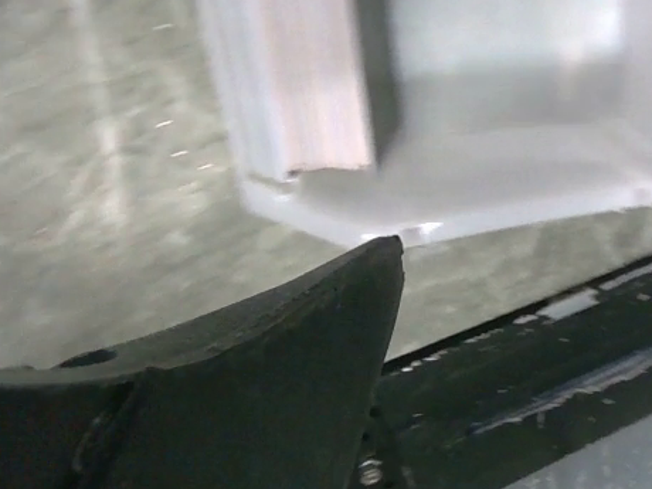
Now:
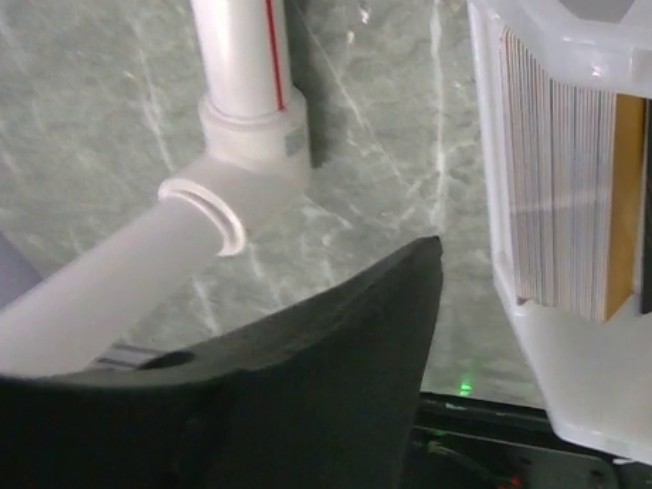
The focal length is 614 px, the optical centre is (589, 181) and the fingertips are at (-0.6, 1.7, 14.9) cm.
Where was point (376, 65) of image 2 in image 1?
[7, 48]
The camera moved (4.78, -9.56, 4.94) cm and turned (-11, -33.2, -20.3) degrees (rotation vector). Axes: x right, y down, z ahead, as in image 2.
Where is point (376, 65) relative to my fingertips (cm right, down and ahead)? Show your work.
Same point in image 1: (7, 48)
Lens distortion: small
Without the rotation = (7, 48) rotated by (11, 33.2, 20.3) degrees = (532, -136)
Shift in y = -136 - 65 = -201 px
Pixels from centre = -136 - 181 = -317 px
Depth = (focal length * move down - pixels from centre * move ahead) / shift = (614 * (-9.56) - (-317) * 4.94) / (-201) = (-5869.84 - (-1565.98)) / (-201) = -4303.86 / (-201) = 21.4 cm
Right of the camera = (x - centre x) * depth / focal length = (376 - 589) * 21.4 / 614 = -7.4 cm
Down from the camera = (y - centre y) * depth / focal length = (65 - 181) * 21.4 / 614 = -4.0 cm
Offset = (right, down, depth) - fingertips = (-7.4, -4.0, 21.4) - (-0.6, 1.7, 14.9) = (-6.8, -5.7, 6.5) cm
Would closing now pinch that exact spot? no
